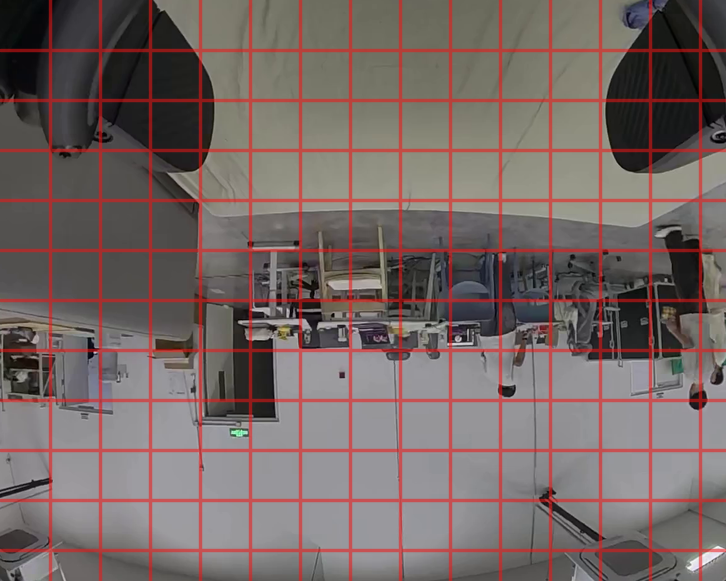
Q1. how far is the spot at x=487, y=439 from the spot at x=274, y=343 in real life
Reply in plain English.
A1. It comes to 410 centimetres.

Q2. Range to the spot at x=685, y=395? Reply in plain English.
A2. Depth: 553 centimetres.

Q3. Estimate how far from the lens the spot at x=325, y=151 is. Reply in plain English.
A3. Depth: 100 centimetres.

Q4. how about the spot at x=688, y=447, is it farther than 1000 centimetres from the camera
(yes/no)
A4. No

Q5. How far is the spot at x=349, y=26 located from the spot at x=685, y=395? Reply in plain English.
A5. Around 924 centimetres, point to point.

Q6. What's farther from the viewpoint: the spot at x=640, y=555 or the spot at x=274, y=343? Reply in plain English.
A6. Farther: the spot at x=274, y=343

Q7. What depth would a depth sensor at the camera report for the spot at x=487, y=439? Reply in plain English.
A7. I'd say 558 centimetres.

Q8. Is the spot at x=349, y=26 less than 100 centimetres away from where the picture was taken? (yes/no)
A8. Yes

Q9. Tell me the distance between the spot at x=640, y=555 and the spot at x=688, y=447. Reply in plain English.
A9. Looks like 581 centimetres.

